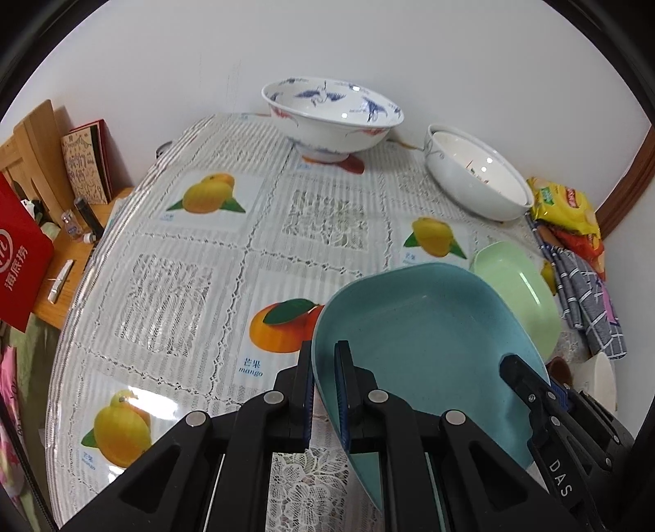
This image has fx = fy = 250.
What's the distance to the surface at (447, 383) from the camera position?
5.3 in

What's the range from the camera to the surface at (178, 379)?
5.8 in

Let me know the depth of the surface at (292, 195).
10.0 in

